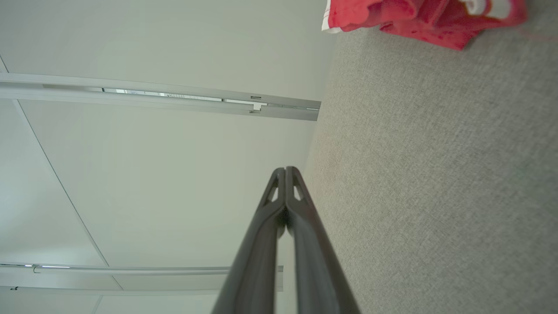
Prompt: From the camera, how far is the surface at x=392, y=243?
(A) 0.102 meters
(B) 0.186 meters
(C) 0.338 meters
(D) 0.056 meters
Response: (B) 0.186 meters

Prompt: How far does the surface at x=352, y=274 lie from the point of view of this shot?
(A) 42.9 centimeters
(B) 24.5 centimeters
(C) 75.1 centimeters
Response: (B) 24.5 centimeters

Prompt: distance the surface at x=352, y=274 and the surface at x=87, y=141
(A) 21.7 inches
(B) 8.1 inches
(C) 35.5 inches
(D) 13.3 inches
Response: (C) 35.5 inches

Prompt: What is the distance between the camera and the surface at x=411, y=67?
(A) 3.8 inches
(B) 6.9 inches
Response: (B) 6.9 inches

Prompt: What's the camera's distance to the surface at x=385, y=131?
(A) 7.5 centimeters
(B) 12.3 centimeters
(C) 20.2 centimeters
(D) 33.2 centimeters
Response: (C) 20.2 centimeters

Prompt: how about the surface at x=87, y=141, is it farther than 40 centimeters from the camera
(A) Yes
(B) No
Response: (A) Yes

